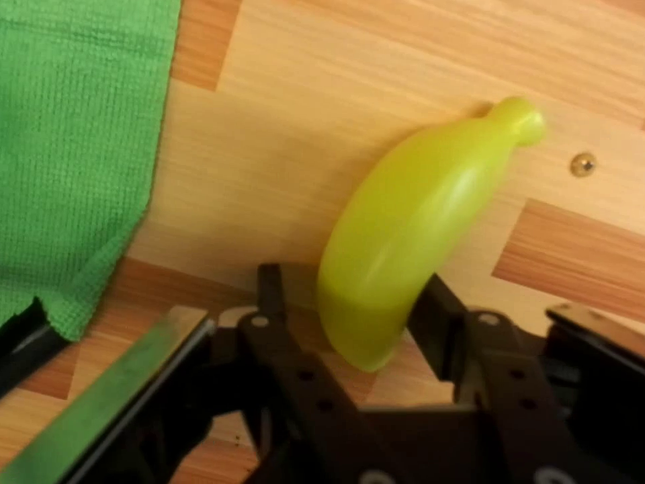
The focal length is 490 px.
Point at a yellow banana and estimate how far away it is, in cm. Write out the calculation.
Pixel: (407, 222)
Edges: (363, 180), (456, 244)
Size in pixels = √((456 − 363)² + (244 − 180)²) = 113 px
Actual size ≈ 3.2 cm
Distance from the camera = focal length × actual size / size in pixels = 490 × 3.2 / 113 = 13.9 cm
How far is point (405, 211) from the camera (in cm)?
13.5
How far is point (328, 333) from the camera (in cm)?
15.7
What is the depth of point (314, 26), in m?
0.149
